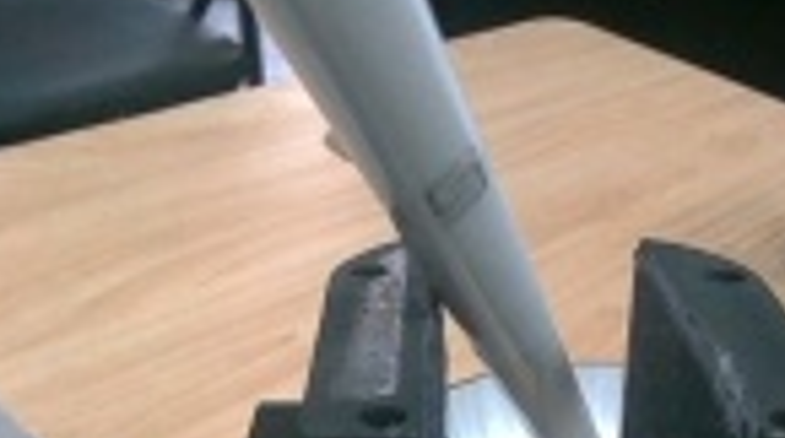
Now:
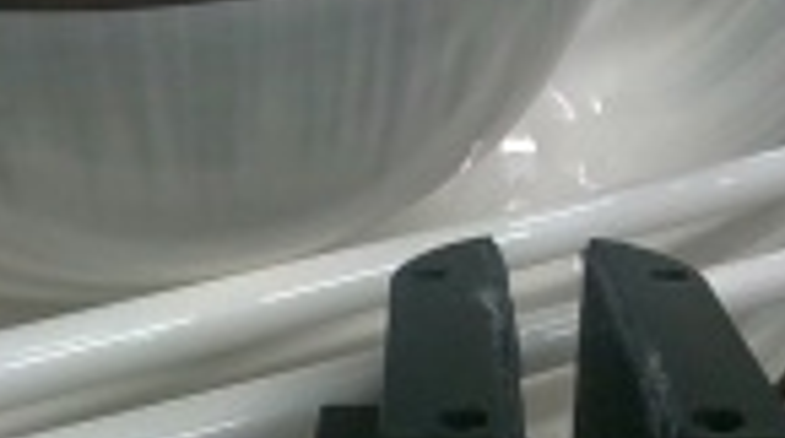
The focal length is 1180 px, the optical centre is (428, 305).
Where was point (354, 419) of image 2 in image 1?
on the gripper
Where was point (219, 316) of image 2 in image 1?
out of view
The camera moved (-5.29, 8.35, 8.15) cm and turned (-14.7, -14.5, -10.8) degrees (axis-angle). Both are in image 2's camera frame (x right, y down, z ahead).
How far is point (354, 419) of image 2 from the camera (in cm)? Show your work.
Same point in image 1: it moves with the camera, so can't triangulate
Estimated depth ≈ 8.4 cm
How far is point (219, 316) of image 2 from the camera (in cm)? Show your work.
Same point in image 1: out of view, so can't triangulate
Estimated depth ≈ 9.7 cm
